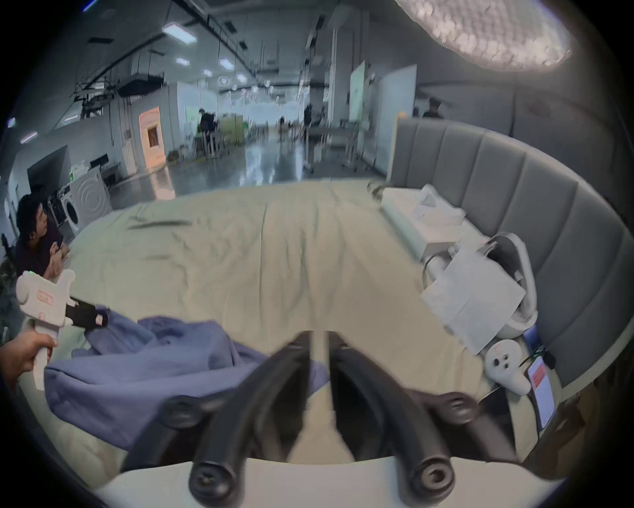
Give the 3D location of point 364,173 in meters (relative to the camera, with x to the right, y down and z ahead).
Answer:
(0.784, -1.341, 2.873)

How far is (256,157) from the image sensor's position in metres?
3.840

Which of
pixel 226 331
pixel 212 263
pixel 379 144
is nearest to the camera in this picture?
pixel 226 331

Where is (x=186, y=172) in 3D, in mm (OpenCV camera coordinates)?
(-2922, -1820, 3298)

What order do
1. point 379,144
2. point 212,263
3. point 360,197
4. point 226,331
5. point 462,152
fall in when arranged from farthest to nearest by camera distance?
point 379,144 > point 360,197 > point 462,152 > point 212,263 > point 226,331

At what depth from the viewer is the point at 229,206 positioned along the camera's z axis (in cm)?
60.8

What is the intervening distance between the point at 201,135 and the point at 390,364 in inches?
265.43

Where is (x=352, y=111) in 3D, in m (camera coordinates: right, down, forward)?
(0.745, -2.995, 3.170)

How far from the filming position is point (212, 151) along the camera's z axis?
14.233 feet

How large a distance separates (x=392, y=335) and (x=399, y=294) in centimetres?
9.1

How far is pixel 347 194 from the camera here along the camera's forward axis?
0.705 metres

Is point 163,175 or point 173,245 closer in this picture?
point 173,245

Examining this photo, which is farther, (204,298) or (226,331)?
(204,298)

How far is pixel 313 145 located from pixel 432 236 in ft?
10.794

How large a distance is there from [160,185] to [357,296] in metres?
4.371

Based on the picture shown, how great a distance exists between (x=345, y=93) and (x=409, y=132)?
5244 mm

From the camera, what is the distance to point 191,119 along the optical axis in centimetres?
438.0

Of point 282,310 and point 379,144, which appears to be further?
point 379,144

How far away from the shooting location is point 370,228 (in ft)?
1.674

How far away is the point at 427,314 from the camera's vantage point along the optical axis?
0.291 meters

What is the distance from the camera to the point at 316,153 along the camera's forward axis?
10.653 feet

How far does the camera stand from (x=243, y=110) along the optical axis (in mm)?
4773

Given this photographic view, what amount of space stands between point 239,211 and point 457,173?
0.724 meters
